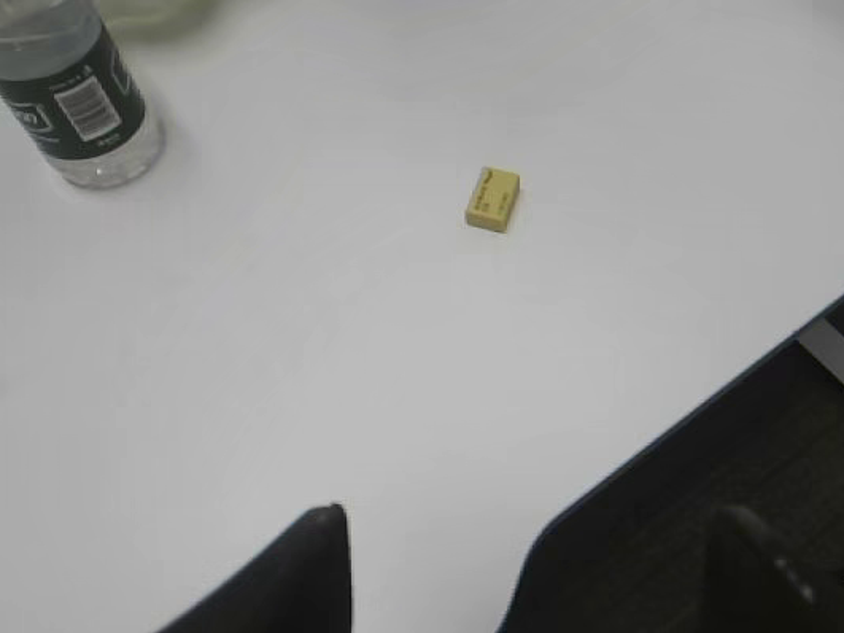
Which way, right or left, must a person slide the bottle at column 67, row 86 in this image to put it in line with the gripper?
right
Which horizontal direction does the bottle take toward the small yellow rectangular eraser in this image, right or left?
right
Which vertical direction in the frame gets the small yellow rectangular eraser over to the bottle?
up
